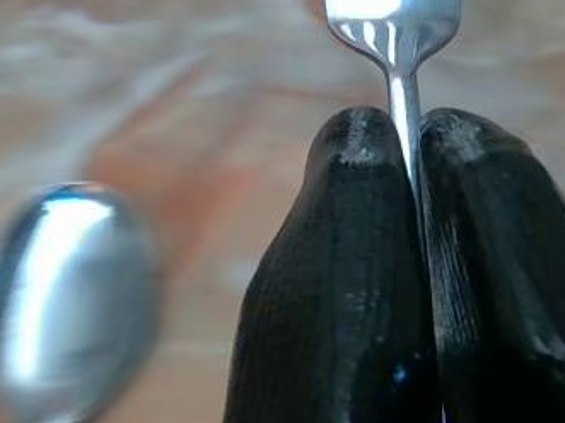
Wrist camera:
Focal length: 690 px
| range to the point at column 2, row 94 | 23.1 cm. |
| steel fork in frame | True. |
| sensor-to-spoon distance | 14.7 cm. |
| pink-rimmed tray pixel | Not in the image. |
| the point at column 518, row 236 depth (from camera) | 6.5 cm. |
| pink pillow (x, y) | Pink pillow not visible. |
